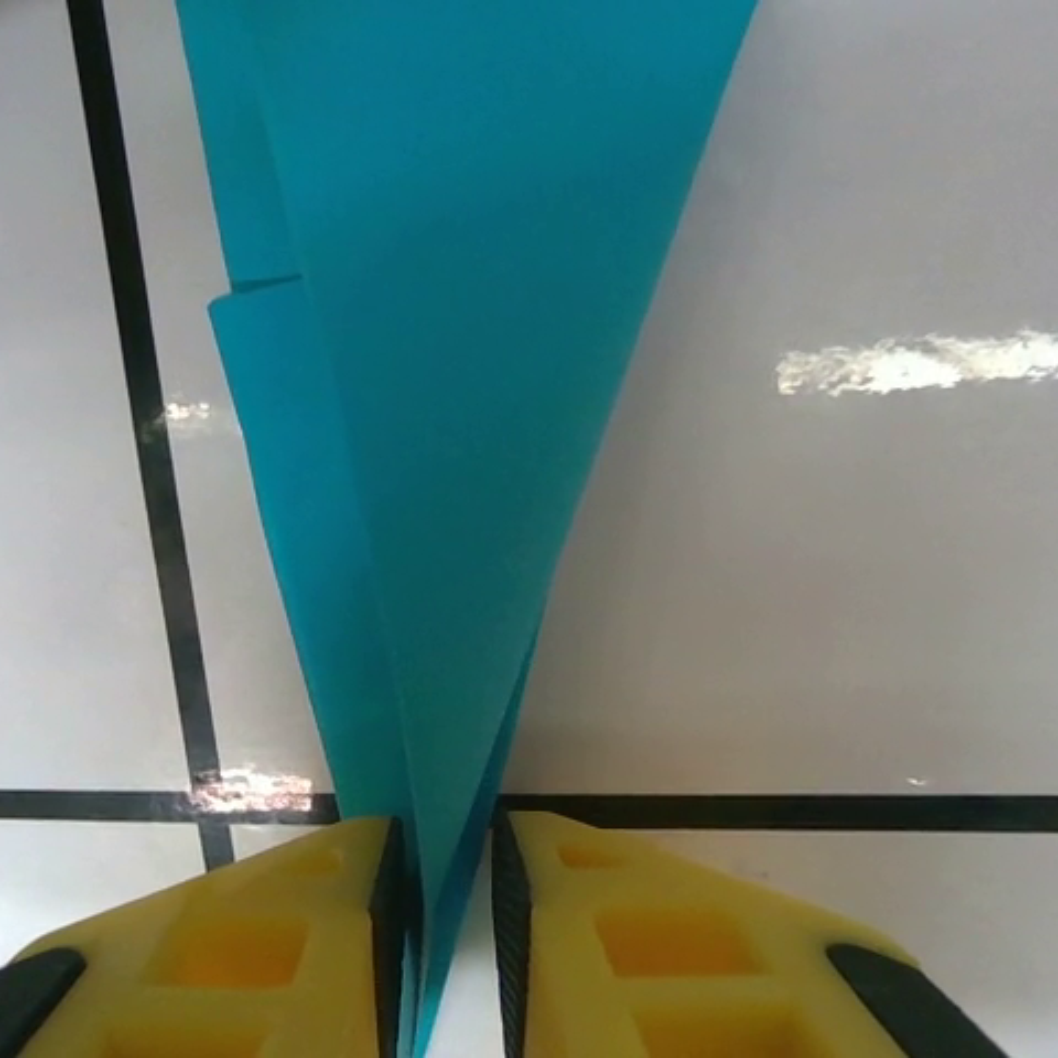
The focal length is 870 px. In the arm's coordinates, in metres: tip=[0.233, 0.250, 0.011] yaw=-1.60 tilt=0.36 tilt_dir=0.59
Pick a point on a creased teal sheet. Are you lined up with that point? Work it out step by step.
Creased teal sheet: pixel (455, 177)
Where the gripper would land: (450, 859)
Error right in the image ≈ 0.004 m
Error up in the image ≈ 0.067 m
Image right, in the arm's axes = (cos(yaw), sin(yaw)) = (cos(-1.60), sin(-1.60)) = (-0.029, -1.000)
Image up, in the arm's axes = (-sin(yaw), cos(yaw)) = (1.000, -0.029)
Move = error right × image right + error up × image up = 0.004 × (-0.029, -1.000) + 0.067 × (1.000, -0.029) = (0.067, -0.006) m
Goal = tip + move = (0.233, 0.250) + (0.067, -0.006) = (0.300, 0.244) m
Length of the move = √(0.067² + (-0.006)²) = 0.067 m
Lined up (within 0.02 m)? 0.067 ≥ 0.02, so no
